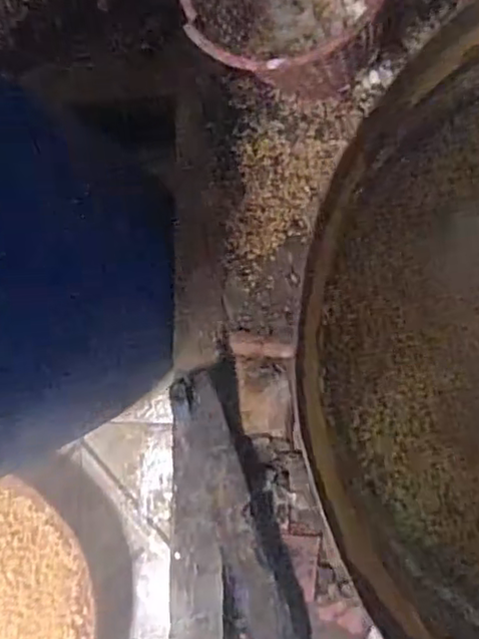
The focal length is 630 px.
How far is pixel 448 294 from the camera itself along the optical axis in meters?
0.673

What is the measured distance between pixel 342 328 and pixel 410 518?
20.7 cm

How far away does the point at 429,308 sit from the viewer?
0.674 metres

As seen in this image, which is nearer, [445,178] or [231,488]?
[445,178]

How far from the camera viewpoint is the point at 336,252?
0.658 m

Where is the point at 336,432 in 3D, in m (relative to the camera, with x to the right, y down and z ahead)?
(0.103, 0.117, 0.668)

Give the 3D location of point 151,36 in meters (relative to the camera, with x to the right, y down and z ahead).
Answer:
(-0.153, -0.496, 1.074)

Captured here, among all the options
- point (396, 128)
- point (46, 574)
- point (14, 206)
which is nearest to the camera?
point (396, 128)

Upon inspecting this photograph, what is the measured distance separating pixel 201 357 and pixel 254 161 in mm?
336

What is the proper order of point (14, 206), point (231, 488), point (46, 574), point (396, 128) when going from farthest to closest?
point (46, 574) > point (231, 488) > point (14, 206) > point (396, 128)

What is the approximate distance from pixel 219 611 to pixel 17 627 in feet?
1.527

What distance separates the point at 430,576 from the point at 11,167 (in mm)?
746

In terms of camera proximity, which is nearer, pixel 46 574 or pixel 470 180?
pixel 470 180

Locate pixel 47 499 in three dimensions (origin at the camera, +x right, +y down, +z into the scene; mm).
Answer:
(-369, 343, 1291)

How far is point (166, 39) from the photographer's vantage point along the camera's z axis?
107.1cm

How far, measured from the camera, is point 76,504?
1.287 metres

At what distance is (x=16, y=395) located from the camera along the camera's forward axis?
0.985 metres

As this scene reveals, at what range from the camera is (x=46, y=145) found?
3.078 feet

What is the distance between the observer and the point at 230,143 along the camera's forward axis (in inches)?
40.91

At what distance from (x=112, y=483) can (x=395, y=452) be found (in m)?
0.754

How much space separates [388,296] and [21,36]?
85.0cm

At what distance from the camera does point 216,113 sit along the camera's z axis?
3.433ft

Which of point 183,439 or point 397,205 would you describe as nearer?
point 397,205
